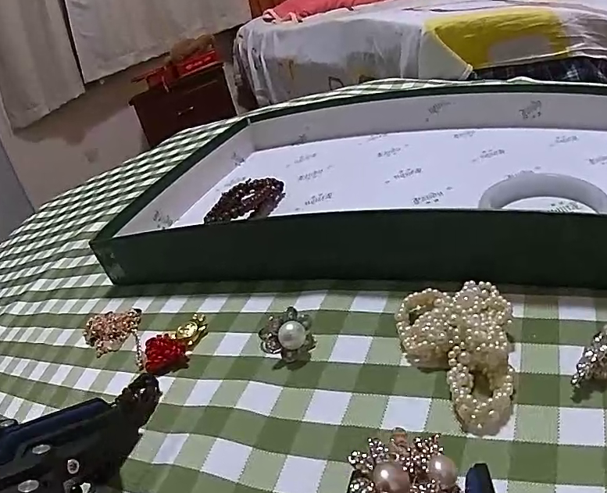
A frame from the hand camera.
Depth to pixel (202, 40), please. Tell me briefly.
The z-distance from the camera to pixel (202, 40) is 215.4 centimeters.
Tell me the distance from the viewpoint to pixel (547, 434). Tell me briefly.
The camera is separated from pixel (547, 434) by 11.9 centimeters.
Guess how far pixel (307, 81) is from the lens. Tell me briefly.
The camera sees pixel (307, 81) at a depth of 119.6 centimeters.
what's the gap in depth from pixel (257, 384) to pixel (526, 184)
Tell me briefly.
Pixel (526, 184) is farther from the camera than pixel (257, 384) by 5.7 centimeters.
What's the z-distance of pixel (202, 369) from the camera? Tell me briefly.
The camera sees pixel (202, 369) at a depth of 19.7 centimeters.
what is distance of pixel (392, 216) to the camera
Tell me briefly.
The estimated depth of pixel (392, 216) from the camera is 18.5 centimeters.
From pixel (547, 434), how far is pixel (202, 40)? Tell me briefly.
The direct distance between pixel (547, 434) and pixel (202, 40) works out to 237.5 centimeters.
